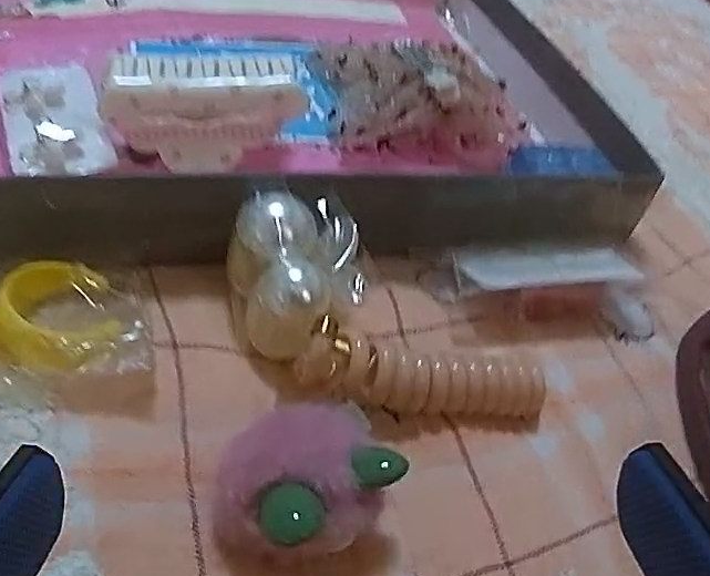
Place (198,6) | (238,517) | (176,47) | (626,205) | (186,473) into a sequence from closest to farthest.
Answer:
(238,517), (186,473), (626,205), (176,47), (198,6)

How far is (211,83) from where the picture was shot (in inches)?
8.90

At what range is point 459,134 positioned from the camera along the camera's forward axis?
285 mm

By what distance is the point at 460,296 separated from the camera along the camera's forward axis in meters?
0.234

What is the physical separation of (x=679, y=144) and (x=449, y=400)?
0.263 m

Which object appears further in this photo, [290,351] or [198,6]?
[198,6]

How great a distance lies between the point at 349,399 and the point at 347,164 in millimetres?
122

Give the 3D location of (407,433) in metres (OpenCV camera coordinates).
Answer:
(0.015, 0.040, 0.187)

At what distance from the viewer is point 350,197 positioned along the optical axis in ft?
0.696

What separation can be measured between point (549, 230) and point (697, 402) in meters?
0.086

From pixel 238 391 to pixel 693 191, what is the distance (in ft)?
0.865

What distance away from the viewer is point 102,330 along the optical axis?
17.3 cm

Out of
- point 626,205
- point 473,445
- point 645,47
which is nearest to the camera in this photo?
point 473,445

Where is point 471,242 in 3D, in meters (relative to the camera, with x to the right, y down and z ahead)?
(0.042, -0.017, 0.244)

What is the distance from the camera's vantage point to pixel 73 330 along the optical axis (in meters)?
0.172

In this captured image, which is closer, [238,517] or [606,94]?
[238,517]

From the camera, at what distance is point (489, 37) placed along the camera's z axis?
0.374 meters

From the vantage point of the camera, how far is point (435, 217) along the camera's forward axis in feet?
0.755

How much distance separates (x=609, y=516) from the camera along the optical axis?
178 millimetres

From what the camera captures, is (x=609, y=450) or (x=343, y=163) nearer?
(x=609, y=450)

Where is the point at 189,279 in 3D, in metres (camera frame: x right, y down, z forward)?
(-0.051, -0.003, 0.209)

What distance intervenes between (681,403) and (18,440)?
0.684 feet

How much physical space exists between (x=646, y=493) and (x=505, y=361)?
9.9 centimetres
